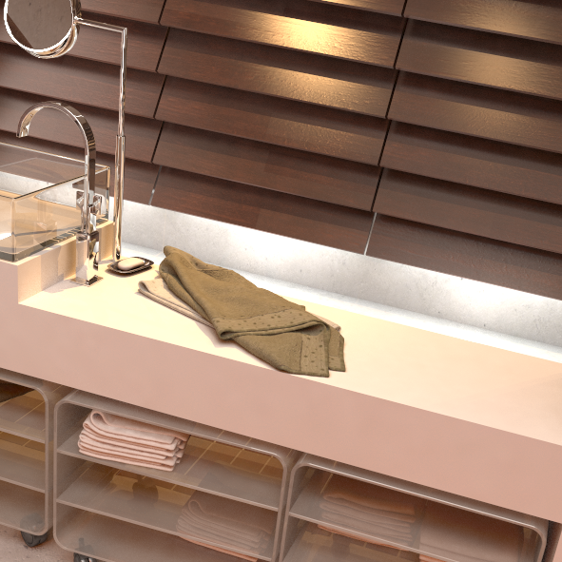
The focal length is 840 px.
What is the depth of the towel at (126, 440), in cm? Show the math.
Edge pixels: (82, 429), (182, 456)
Physical span ~ 21.8 cm
Apparent span = sqrt((182 - 82)**2 + (456 - 429)**2) = 104 px
Depth = focal length * physical span / apparent span = 840 * 21.8 / 104 = 176.1 cm
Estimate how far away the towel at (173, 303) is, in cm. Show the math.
Edge pixels: (138, 281), (338, 330)
Physical span ~ 42.3 cm
Apparent span = sqrt((338 - 138)**2 + (330 - 281)**2) = 206 px
Depth = focal length * physical span / apparent span = 840 * 42.3 / 206 = 172.5 cm
